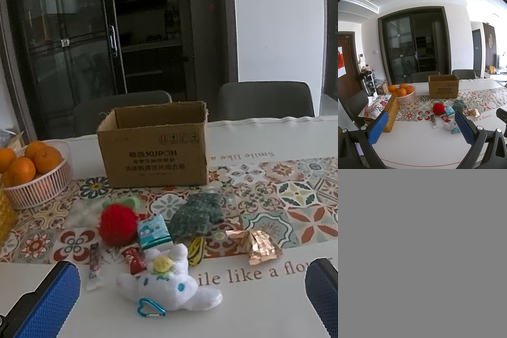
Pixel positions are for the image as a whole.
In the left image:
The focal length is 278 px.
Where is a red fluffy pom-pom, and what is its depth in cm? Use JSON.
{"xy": [118, 225], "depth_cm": 46.3}
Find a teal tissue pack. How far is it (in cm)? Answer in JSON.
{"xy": [154, 231], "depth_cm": 46.9}
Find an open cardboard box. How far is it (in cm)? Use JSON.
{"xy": [152, 150], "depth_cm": 57.2}
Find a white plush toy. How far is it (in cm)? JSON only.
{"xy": [170, 279], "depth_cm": 35.4}
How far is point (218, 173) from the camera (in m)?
0.660
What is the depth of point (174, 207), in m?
0.566
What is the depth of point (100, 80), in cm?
169.7
